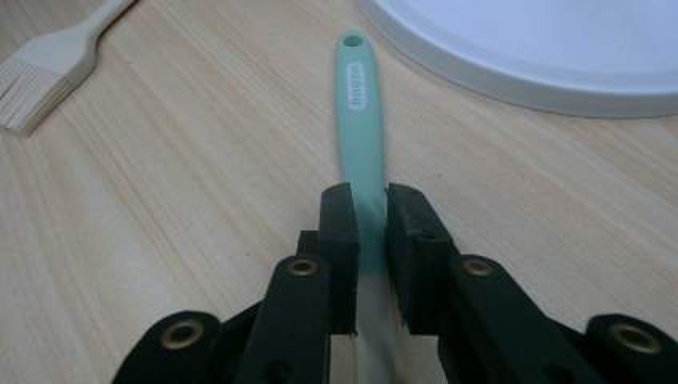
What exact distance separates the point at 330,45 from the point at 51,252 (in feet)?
0.433

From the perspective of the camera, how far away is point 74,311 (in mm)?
107

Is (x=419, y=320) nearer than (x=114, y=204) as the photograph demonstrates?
Yes

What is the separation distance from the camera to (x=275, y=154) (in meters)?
0.130

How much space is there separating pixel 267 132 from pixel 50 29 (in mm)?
131

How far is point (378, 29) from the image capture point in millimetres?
155

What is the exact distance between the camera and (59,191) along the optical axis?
0.127m

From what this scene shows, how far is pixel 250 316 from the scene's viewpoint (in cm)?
6.5

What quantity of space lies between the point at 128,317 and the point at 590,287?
140mm

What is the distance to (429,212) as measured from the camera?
0.080m

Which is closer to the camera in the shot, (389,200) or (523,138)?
(389,200)

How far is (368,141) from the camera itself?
0.100 m

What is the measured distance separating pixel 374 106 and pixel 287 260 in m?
0.062

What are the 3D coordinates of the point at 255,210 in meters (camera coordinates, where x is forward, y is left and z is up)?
(0.120, 0.029, -0.007)

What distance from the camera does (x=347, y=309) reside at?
73 millimetres

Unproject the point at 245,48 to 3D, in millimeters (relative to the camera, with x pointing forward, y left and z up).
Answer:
(156, 42, 64)

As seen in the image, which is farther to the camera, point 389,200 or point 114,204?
point 114,204
